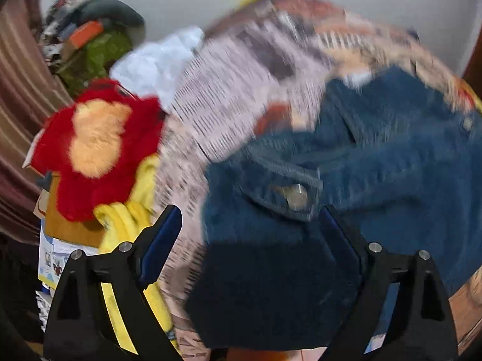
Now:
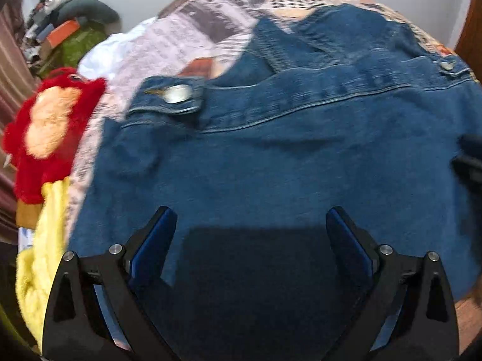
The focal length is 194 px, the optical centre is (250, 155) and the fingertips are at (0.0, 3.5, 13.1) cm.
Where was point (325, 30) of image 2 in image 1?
[381, 95]
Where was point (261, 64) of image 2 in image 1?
[340, 126]
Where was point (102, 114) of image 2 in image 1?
[175, 144]
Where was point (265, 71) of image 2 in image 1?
[343, 132]
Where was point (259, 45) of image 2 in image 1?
[337, 108]
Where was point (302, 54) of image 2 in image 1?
[368, 118]
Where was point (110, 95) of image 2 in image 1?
[178, 121]
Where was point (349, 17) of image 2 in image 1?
[397, 83]
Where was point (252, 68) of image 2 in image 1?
[334, 129]
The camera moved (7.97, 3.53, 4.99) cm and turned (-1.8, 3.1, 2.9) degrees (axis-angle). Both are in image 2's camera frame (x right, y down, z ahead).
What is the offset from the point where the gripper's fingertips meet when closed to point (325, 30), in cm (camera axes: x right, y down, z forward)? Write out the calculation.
Match in image 1: (381, 95)
Lens distortion: too large to triangulate
Estimated depth ≈ 15.9 cm
Right of the camera ≈ 7.7 cm
Down from the camera ≈ -12.9 cm
Offset = (right, down, depth) − fingertips = (7.7, -12.9, 15.9) − (0.0, 3.5, 13.1) = (7.7, -16.4, 2.8) cm
If I closed now, would that point be between the fingertips? no
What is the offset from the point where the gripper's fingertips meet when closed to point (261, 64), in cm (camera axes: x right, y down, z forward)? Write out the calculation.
Match in image 1: (340, 126)
Lens distortion: too large to triangulate
Estimated depth ≈ 15.7 cm
Right of the camera ≈ 0.9 cm
Down from the camera ≈ -8.0 cm
Offset = (right, down, depth) − fingertips = (0.9, -8.0, 15.7) − (0.0, 3.5, 13.1) = (0.9, -11.5, 2.6) cm
If I closed now, would that point be between the fingertips? no
